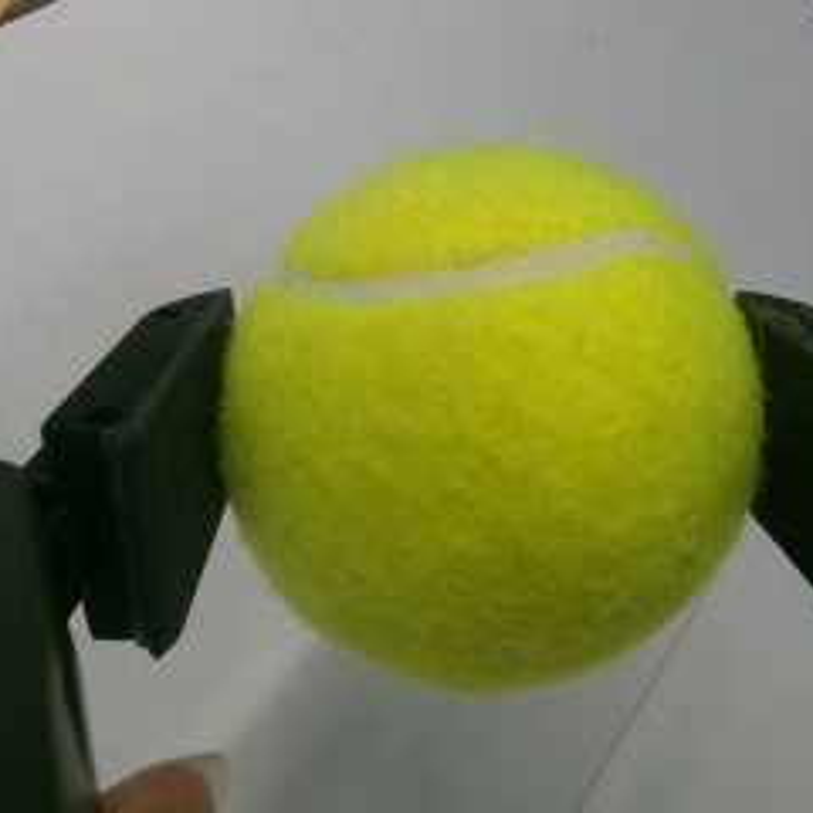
The real-world width of the tennis ball at (489, 418) is close to 2.6 inches.
